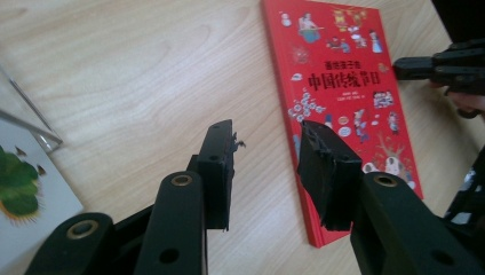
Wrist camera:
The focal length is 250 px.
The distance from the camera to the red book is 269 millimeters.
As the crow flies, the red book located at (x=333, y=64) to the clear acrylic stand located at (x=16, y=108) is 274 millimeters.
